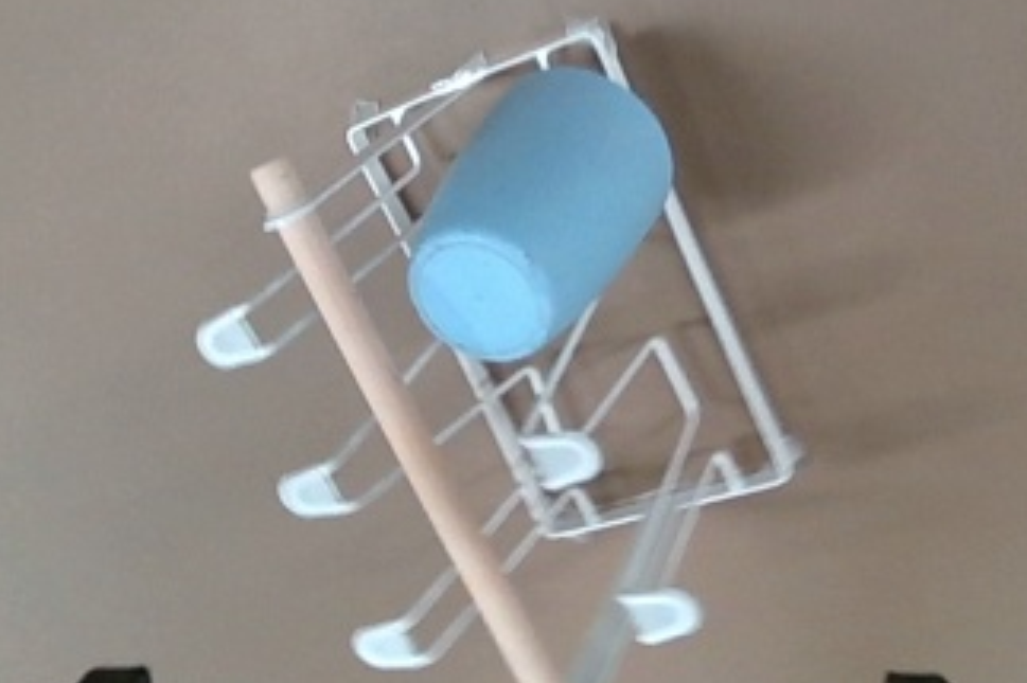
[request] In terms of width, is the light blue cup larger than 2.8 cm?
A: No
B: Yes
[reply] B: Yes
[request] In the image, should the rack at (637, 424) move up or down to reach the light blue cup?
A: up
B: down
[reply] A: up
